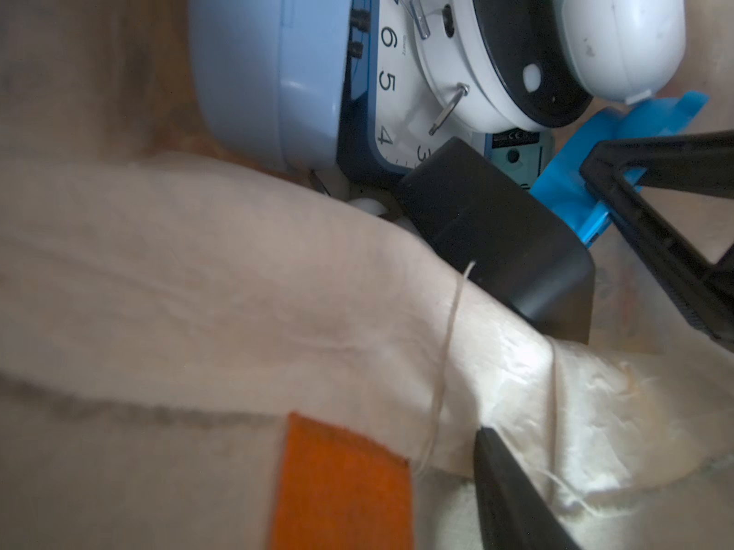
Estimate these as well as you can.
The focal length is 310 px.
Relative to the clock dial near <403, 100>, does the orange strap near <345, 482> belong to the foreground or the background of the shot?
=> the foreground
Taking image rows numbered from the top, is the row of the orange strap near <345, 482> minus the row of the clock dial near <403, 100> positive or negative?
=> positive
